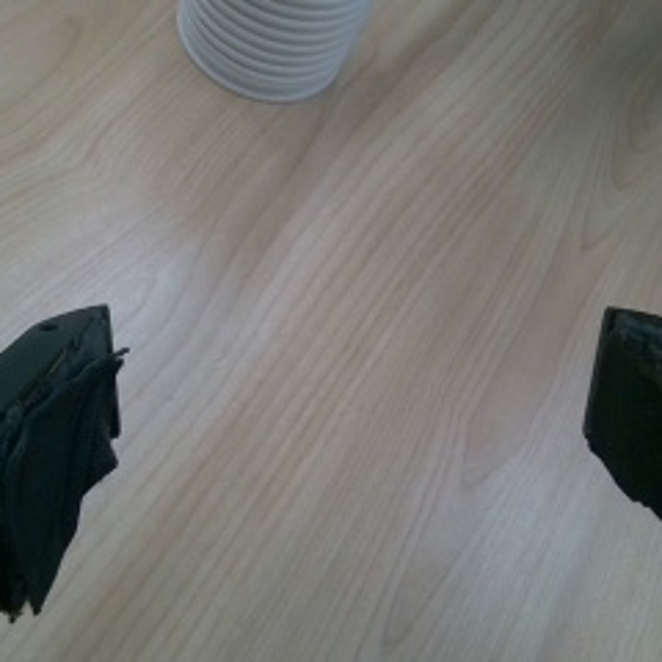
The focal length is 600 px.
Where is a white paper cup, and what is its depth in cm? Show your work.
Position in the image: (268, 48)
Edges: (188, 51), (348, 51)
Span in pixels = 348 - 188 = 160 px
True span ≈ 6.4 cm
Depth = focal length · true span / span in pixels = 600 · 6.4 / 160 = 24.0 cm
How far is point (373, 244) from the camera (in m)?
0.235
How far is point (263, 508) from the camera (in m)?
0.188
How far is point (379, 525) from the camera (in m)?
0.196
